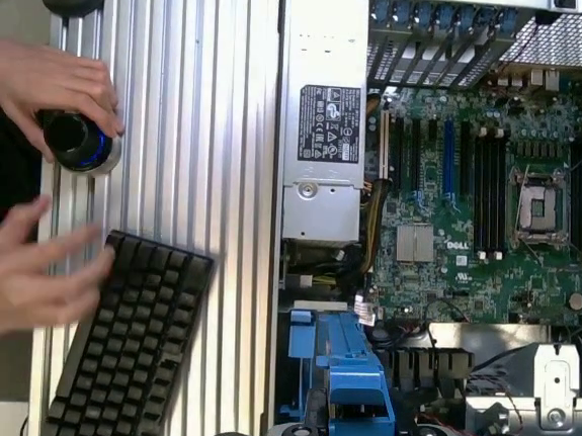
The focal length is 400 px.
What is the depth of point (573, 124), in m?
0.50
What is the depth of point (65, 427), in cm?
43.5
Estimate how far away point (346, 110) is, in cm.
33.1
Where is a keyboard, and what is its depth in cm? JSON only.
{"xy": [99, 429], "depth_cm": 43.6}
